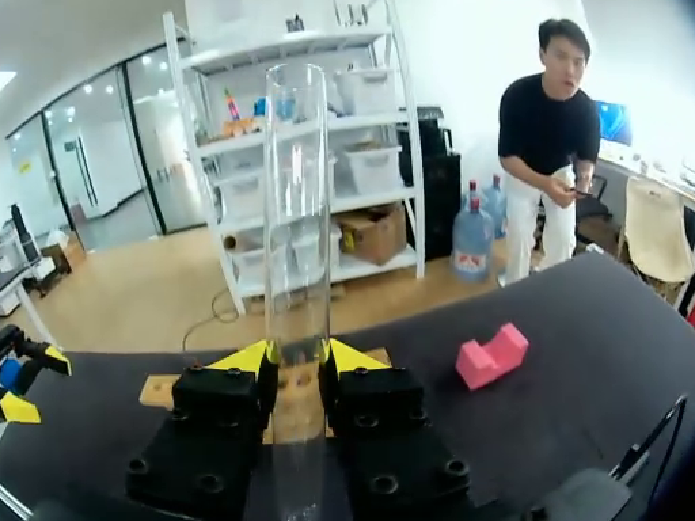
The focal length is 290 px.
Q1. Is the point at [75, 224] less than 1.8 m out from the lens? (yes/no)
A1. no

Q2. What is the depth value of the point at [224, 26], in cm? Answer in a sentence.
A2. The point at [224, 26] sits 123.9 cm from the camera.

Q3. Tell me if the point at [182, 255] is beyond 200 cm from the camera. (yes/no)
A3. yes

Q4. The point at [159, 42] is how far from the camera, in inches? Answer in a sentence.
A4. From the viewpoint of this photo, the point at [159, 42] is 75.6 in away.

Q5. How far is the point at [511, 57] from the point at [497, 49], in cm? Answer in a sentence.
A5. The direct distance between the point at [511, 57] and the point at [497, 49] works out to 14.3 cm.

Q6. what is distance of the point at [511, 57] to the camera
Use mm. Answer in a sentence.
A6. From the lens, the point at [511, 57] is about 1563 mm away.

